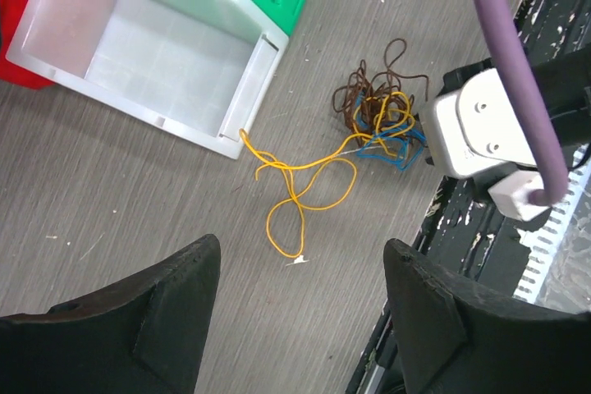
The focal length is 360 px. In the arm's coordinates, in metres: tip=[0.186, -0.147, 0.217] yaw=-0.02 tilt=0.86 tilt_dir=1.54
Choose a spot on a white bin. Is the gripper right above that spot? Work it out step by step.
White bin: pixel (179, 67)
Going straight down, the gripper lands at: (299, 213)
Offset right in the image ≈ -0.117 m
Offset up in the image ≈ 0.143 m
Image right, in the arm's axes = (cos(yaw), sin(yaw)) = (cos(-0.02), sin(-0.02)) = (1.000, -0.020)
Image up, in the arm's axes = (-sin(yaw), cos(yaw)) = (0.020, 1.000)
Move = offset right · image right + offset up · image up = -0.117 · (1.000, -0.020) + 0.143 · (0.020, 1.000) = (-0.114, 0.145) m
New position = tip + move = (0.186, -0.147) + (-0.114, 0.145) = (0.072, -0.002) m
Distance to move = √((-0.114)² + 0.145²) = 0.184 m
Lined up (within 0.02 m)? 0.184 ≥ 0.02, so no
